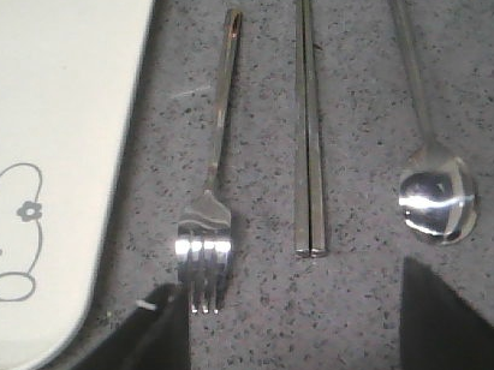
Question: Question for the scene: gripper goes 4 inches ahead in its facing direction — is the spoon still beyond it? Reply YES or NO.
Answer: YES

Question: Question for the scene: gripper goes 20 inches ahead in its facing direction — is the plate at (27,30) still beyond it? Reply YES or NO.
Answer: NO

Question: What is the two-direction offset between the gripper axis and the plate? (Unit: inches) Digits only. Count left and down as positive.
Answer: [6.2, -0.8]

